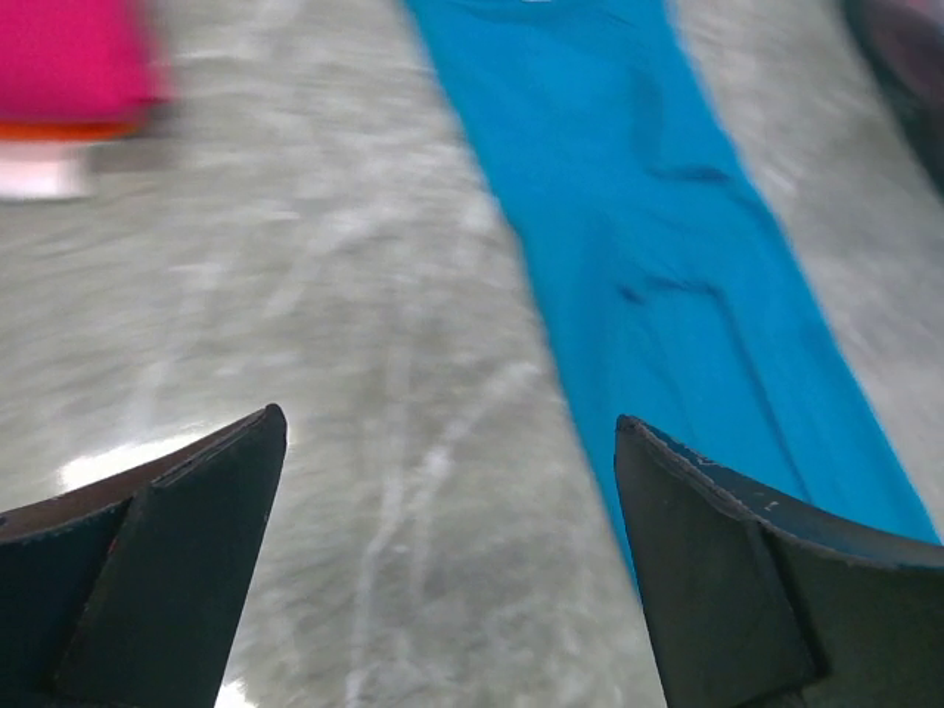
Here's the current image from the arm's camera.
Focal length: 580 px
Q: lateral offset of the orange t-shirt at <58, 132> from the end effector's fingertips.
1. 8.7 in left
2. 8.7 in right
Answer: 1
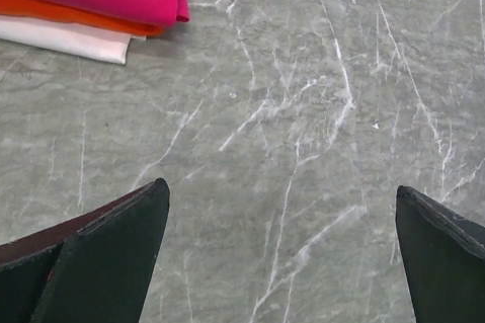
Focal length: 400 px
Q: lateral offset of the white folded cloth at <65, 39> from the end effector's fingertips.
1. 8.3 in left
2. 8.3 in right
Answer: 1
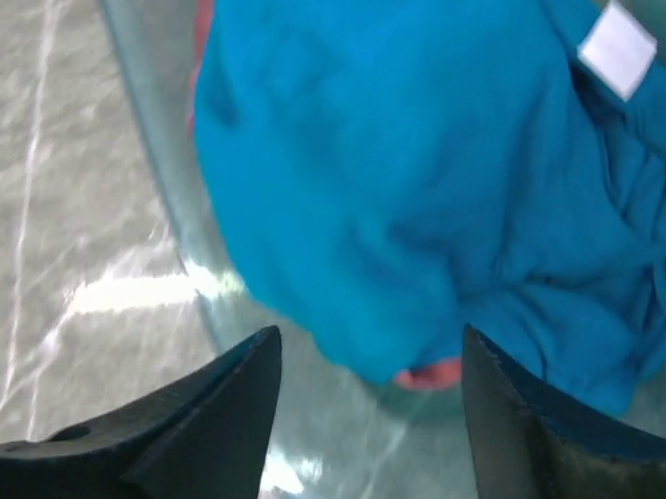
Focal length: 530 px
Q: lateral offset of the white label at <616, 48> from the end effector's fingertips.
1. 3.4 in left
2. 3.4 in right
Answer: 2
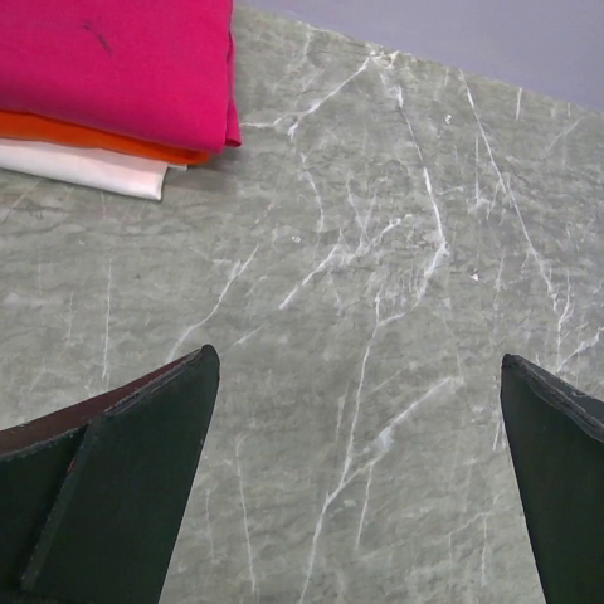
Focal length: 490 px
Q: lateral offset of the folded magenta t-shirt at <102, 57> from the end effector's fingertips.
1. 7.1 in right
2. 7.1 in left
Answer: 2
